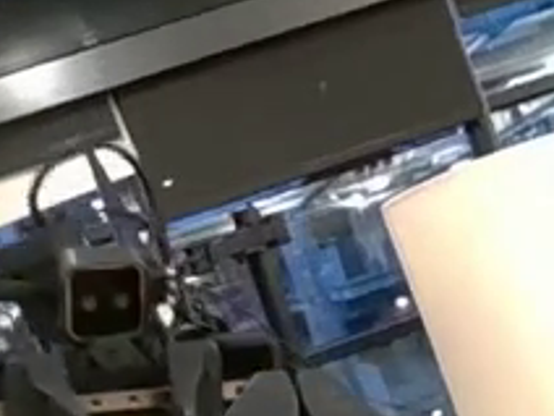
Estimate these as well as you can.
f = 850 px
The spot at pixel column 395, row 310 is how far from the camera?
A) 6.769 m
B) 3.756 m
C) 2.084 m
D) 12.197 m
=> B
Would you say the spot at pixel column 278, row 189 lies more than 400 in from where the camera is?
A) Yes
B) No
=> B
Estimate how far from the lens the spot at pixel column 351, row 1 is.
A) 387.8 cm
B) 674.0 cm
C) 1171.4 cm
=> A
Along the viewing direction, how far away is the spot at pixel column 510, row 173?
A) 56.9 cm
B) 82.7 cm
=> A
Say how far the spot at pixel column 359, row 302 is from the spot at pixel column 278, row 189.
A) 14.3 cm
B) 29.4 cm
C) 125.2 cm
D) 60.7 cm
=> D
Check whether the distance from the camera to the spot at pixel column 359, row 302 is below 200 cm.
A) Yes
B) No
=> B
